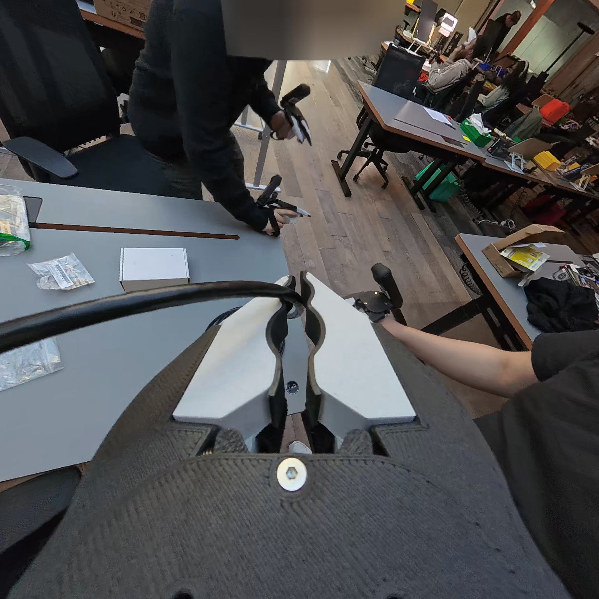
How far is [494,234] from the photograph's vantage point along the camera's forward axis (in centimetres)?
332.2

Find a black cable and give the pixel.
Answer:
[129, 304]

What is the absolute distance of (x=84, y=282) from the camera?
2.065 feet

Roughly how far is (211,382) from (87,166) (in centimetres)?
150.9

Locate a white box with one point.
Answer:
[154, 269]

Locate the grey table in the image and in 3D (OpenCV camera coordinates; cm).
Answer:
[97, 405], at (-41.9, 22.0, 52.1)

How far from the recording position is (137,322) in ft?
2.061

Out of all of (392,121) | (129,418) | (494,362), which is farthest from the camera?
(392,121)

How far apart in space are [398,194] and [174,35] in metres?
2.897

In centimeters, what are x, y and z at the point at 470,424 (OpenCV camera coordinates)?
(4.3, 3.1, 6.2)

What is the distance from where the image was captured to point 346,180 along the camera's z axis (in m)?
2.640

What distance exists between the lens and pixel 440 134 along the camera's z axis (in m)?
2.252

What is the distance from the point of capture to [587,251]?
13.854ft

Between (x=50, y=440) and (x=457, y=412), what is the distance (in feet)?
2.280

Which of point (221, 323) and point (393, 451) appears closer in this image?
point (393, 451)

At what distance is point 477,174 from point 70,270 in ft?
12.956

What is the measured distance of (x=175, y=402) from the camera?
6.8 centimetres

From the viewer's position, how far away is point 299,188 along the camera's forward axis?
2.393m

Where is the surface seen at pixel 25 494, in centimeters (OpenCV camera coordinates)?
(-50.6, 36.1, 46.5)

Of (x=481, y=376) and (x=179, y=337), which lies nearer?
(x=481, y=376)
